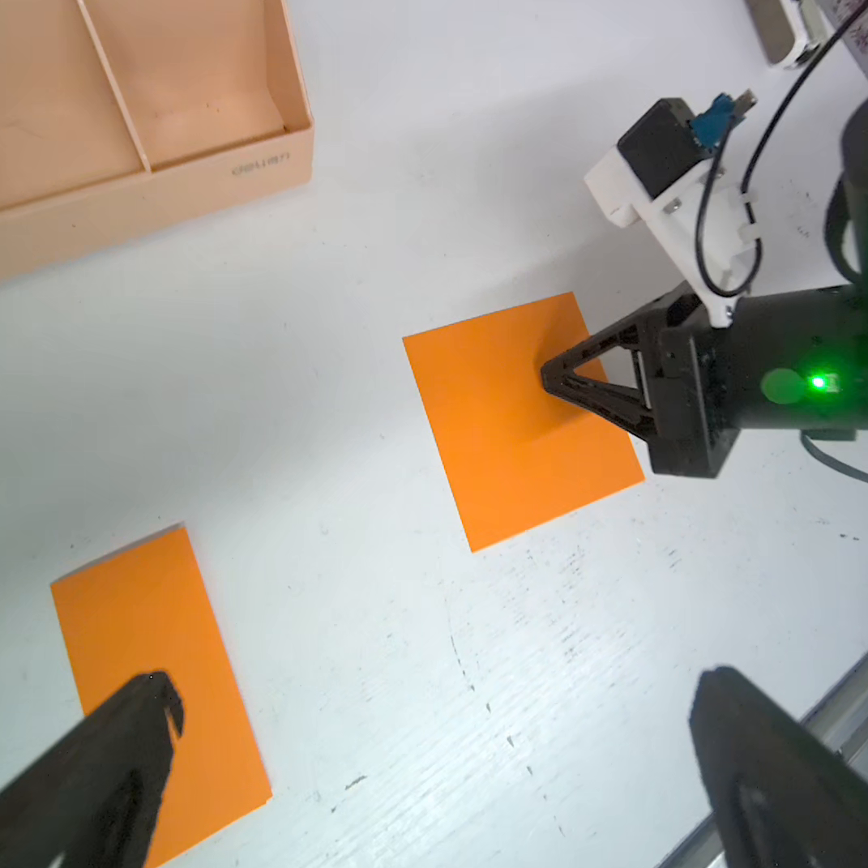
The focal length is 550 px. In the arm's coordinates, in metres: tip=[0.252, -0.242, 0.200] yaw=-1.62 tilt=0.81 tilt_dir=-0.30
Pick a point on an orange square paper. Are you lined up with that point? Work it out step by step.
Orange square paper: pixel (536, 456)
Going straight down, the gripper lands at: (342, 616)
Offset right in the image ≈ 0.107 m
Offset up in the image ≈ 0.079 m
Image right, in the arm's axes = (cos(yaw), sin(yaw)) = (cos(-1.62), sin(-1.62)) = (-0.049, -0.999)
Image up, in the arm's axes = (-sin(yaw), cos(yaw)) = (0.999, -0.049)
Move = offset right × image right + offset up × image up = 0.107 × (-0.049, -0.999) + 0.079 × (0.999, -0.049) = (0.074, -0.111) m
New position = tip + move = (0.252, -0.242) + (0.074, -0.111) = (0.326, -0.353) m
Length of the move = √(0.074² + (-0.111)²) = 0.133 m
Lined up (within 0.02 m)? 0.133 ≥ 0.02, so no
